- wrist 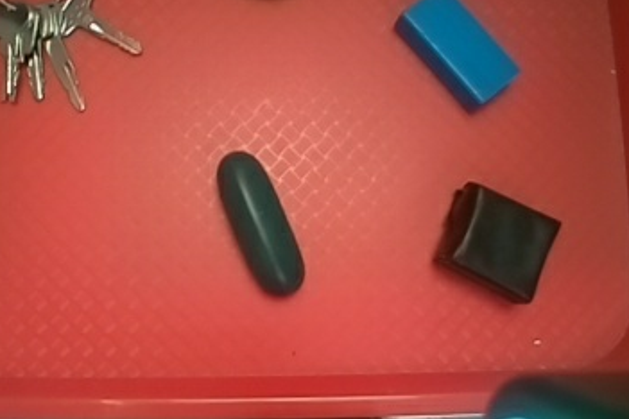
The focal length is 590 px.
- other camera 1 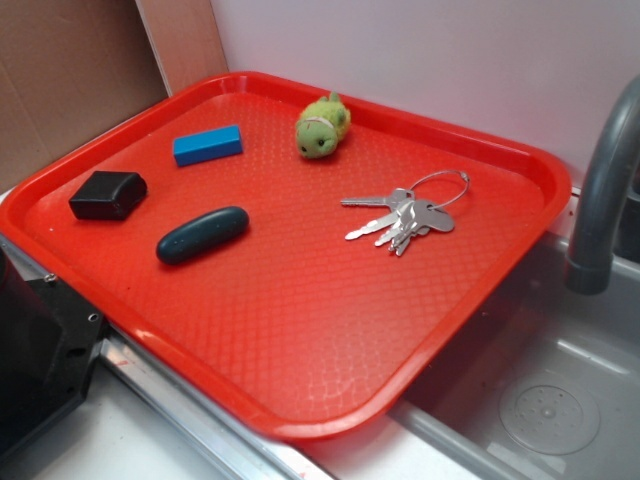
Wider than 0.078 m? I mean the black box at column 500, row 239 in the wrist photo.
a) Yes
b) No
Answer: b)
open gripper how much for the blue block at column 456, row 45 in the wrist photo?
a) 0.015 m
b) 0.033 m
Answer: b)
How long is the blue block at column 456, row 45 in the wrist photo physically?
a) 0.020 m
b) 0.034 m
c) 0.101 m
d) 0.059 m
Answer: d)
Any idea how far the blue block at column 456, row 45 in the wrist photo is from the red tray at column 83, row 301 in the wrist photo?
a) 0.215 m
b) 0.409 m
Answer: a)
